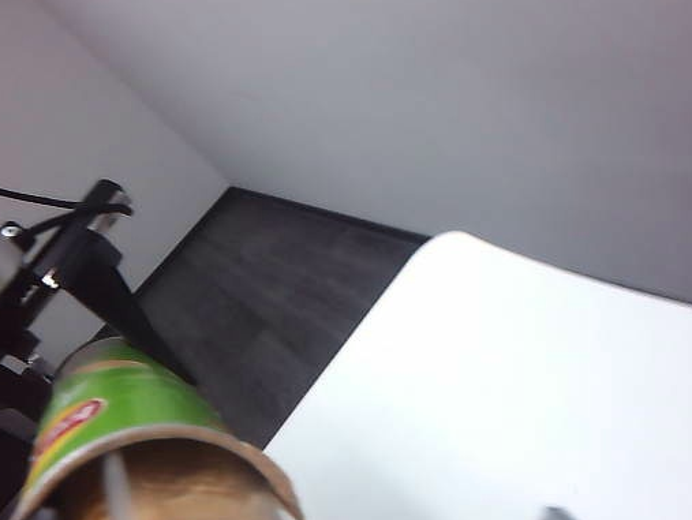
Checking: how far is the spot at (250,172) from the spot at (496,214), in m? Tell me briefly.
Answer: Roughly 1.43 meters.
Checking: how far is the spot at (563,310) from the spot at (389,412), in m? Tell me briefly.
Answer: Roughly 0.18 meters.
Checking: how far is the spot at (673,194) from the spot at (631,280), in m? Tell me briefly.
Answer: Roughly 0.36 meters.
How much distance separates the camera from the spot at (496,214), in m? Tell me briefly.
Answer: It's roughly 1.37 meters from the lens.
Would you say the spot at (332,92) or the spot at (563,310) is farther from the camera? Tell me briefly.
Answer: The spot at (332,92) is further away.
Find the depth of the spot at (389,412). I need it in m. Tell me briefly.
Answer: 0.57 meters, roughly.
